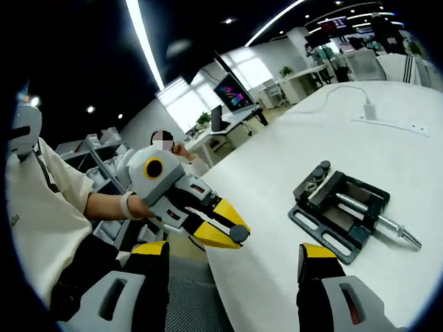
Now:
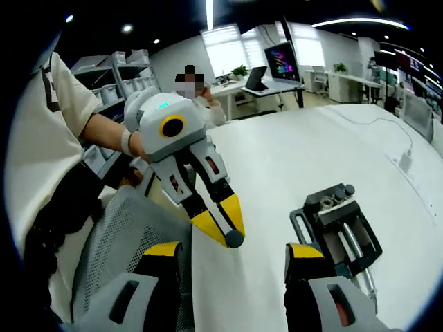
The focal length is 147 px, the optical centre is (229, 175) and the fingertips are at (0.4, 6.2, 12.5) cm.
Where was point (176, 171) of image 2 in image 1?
[171, 205]
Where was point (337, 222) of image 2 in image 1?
[328, 196]
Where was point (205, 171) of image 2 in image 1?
[193, 194]
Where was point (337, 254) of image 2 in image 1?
[345, 221]
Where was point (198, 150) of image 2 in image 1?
[182, 184]
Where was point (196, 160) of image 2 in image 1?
[183, 191]
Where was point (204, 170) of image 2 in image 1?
[192, 194]
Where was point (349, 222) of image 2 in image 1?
[342, 190]
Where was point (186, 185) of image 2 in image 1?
[181, 211]
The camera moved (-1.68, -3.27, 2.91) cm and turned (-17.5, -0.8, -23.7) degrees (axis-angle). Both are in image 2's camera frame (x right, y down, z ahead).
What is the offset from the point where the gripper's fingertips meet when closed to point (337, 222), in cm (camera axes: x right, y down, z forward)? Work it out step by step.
Match in image 1: (328, 196)
Lens distortion: large, but it has little effect on this depth
Corrected for the turn = (328, 196) rotated by (17.5, 0.8, 23.7) degrees = (320, 190)
Parallax in y = 190 − 222 = -32 px
Pixels from centre = 190 − 175 = 15 px
Depth = (focal length × move down − pixels from centre × move ahead) ÷ parallax = (147 × (-3.27) − 15 × 2.91) ÷ (-32) = (-480.69 − 43.65) ÷ (-32) = -524.34 ÷ (-32) = 16.4 cm
Right of the camera ≈ 15.8 cm
Down from the camera ≈ 6.9 cm
Offset = (right, down, depth) − fingertips = (15.8, 6.9, 16.4) − (0.4, 6.2, 12.5) = (15.4, 0.7, 3.9) cm
Between the fingers? no
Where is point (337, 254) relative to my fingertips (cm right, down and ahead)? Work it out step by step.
Match in image 1: (345, 221)
Lens distortion: too large to triangulate
Estimated depth ≈ 13.9 cm
Right of the camera ≈ 14.9 cm
Down from the camera ≈ 10.8 cm
Offset = (right, down, depth) − fingertips = (14.9, 10.8, 13.9) − (0.4, 6.2, 12.5) = (14.5, 4.6, 1.4) cm
Between the fingers? no
